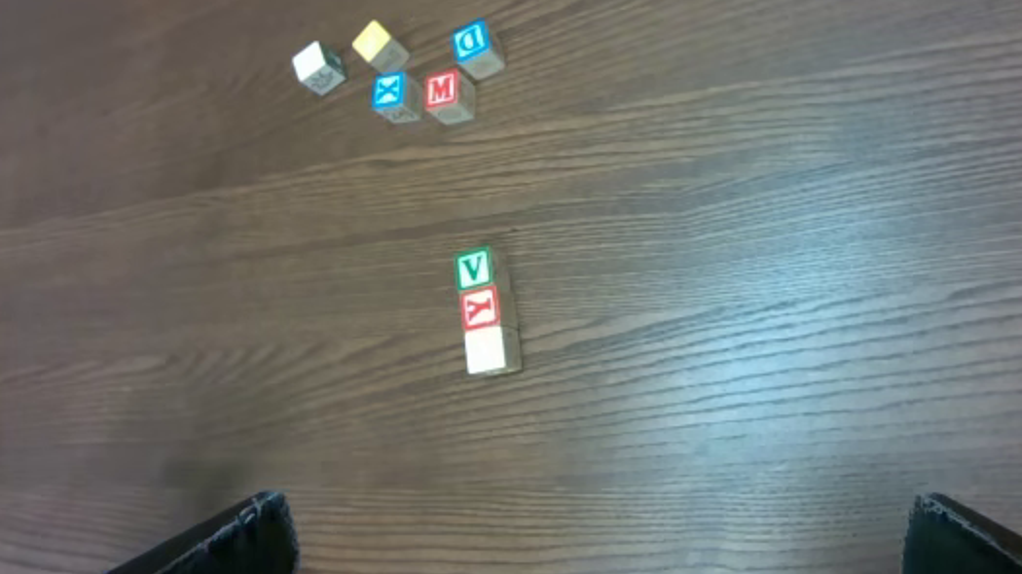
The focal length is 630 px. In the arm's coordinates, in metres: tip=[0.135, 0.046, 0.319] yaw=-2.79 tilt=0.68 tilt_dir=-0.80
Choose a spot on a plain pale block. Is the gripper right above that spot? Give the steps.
Plain pale block: pixel (489, 355)
Going straight down, the gripper lands at: (759, 437)
Error right in the picture: about -0.184 m
Error up in the picture: about 0.055 m
Picture right, in the arm's axes = (cos(yaw), sin(yaw)) = (cos(-2.79), sin(-2.79)) = (-0.939, -0.344)
Picture up, in the arm's axes = (-sin(yaw), cos(yaw)) = (0.344, -0.939)
Move = error right * picture right + error up * picture up = -0.184 * (-0.939, -0.344) + 0.055 * (0.344, -0.939) = (0.192, 0.012) m
Target = tip + move = (0.135, 0.046) + (0.192, 0.012) = (0.327, 0.058) m
Length of the move = sqrt(0.192^2 + 0.012^2) = 0.192 m
Lined up (within 0.02 m)? 0.192 >= 0.02, so no
